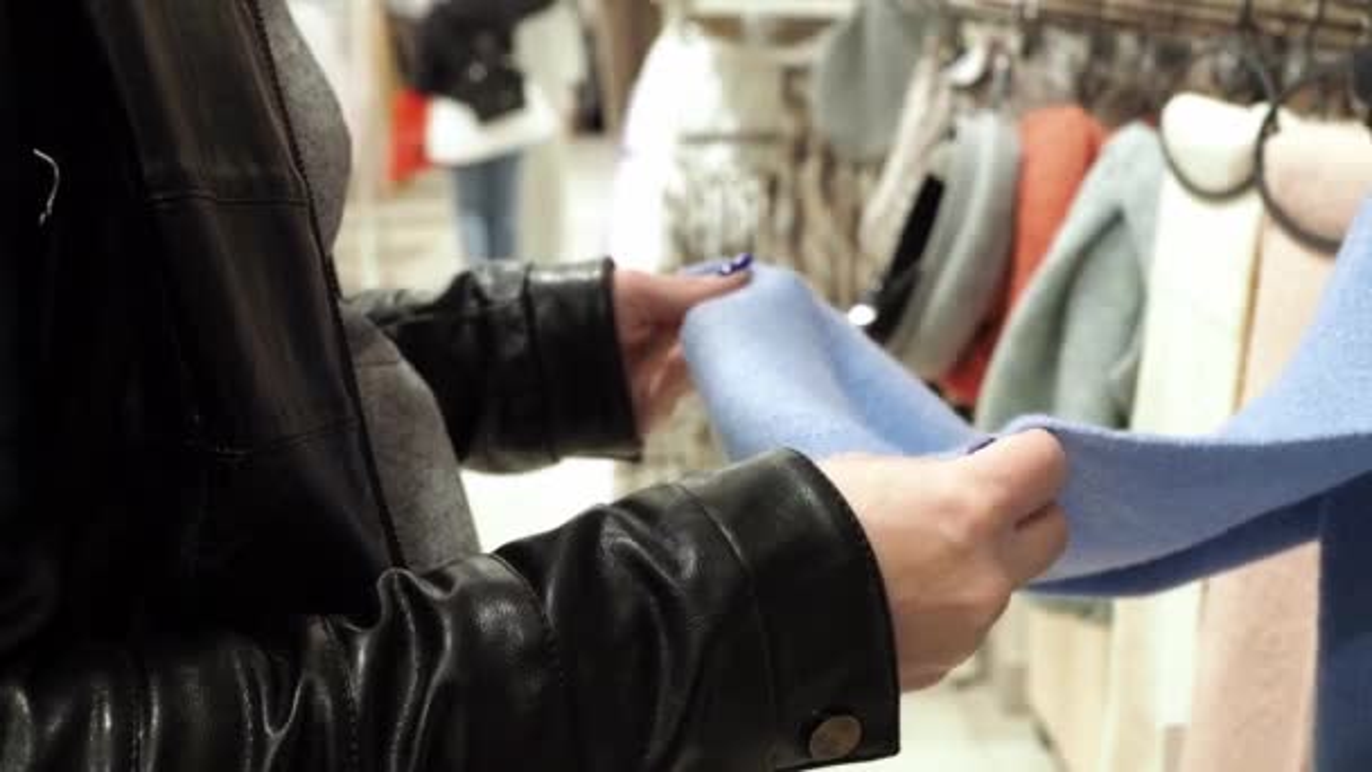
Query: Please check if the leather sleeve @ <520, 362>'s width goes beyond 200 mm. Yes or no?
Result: no
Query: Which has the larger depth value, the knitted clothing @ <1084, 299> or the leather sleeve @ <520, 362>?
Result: the knitted clothing
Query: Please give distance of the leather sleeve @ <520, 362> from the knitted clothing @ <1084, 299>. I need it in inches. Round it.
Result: 19 in
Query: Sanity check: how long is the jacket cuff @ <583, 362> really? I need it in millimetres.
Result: 132 mm
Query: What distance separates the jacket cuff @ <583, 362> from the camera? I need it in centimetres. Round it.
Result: 136 cm
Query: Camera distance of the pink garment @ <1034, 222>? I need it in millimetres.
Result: 1689 mm
